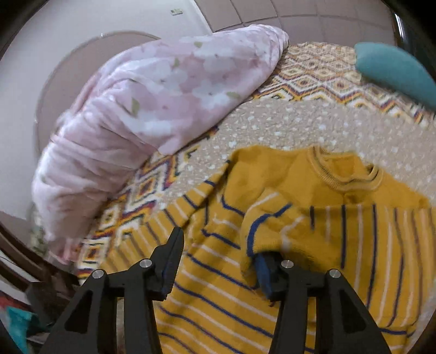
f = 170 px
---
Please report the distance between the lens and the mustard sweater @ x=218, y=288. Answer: That's 179 millimeters.
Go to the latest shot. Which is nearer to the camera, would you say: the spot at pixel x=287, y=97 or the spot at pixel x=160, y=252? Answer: It looks like the spot at pixel x=160, y=252 is nearer.
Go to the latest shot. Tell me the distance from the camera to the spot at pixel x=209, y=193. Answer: The depth is 256 millimeters.
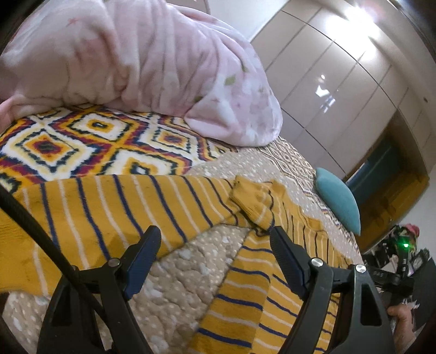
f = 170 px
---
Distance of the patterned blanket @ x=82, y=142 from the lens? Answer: About 181 millimeters.
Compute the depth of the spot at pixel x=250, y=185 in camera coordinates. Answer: The camera is 294 millimeters from the spot at pixel x=250, y=185.
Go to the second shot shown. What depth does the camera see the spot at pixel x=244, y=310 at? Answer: 119 millimeters from the camera.
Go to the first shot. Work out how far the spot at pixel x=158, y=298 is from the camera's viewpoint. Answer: Roughly 66 millimeters from the viewpoint.
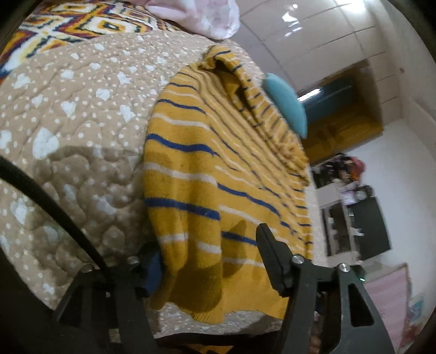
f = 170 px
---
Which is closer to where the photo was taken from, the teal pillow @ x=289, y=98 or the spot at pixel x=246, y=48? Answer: The teal pillow @ x=289, y=98, it seems.
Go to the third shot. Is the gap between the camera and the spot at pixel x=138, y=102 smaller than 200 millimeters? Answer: Yep
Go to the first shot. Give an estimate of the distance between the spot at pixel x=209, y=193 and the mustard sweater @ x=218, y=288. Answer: It's about 140 millimeters.
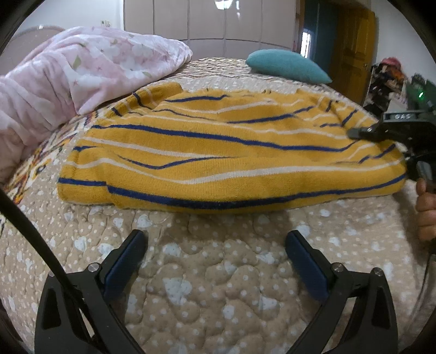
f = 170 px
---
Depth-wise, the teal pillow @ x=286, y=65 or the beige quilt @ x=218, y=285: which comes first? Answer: The beige quilt is closest.
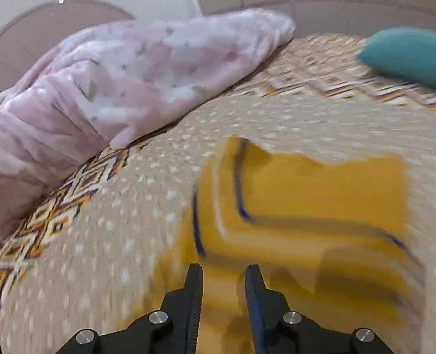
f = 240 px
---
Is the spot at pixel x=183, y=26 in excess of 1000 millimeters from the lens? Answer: Nope
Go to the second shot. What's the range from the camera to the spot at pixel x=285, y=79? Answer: Around 1715 millimeters.
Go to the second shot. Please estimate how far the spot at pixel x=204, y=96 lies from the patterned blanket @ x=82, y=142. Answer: About 283 millimeters, straight-line.
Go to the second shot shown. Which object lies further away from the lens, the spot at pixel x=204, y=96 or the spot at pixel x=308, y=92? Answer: The spot at pixel x=308, y=92 is farther.
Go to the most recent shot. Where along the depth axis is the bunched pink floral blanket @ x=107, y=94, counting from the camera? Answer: The camera is 469 millimeters from the bunched pink floral blanket @ x=107, y=94.
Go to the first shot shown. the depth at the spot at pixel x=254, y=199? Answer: Approximately 227 millimeters.
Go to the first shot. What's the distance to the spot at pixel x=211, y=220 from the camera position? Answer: 222 millimeters from the camera.
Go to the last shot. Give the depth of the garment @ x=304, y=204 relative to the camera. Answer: That's 185 millimeters.
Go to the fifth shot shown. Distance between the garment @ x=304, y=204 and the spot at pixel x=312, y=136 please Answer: I get 217 millimeters.
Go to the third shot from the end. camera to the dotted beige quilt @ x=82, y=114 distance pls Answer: Roughly 73 millimeters.
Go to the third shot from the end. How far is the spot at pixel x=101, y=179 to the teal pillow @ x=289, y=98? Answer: Roughly 998 millimeters.
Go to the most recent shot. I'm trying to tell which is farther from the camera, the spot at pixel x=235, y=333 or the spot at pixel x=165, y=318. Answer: The spot at pixel x=235, y=333, by depth.
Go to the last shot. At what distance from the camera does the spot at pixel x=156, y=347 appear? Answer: The depth is 63 millimeters.
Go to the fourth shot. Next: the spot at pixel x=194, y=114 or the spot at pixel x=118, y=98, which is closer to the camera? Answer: The spot at pixel x=194, y=114, by the look of it.
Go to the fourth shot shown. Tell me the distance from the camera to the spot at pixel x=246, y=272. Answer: It's roughly 91 millimeters from the lens.
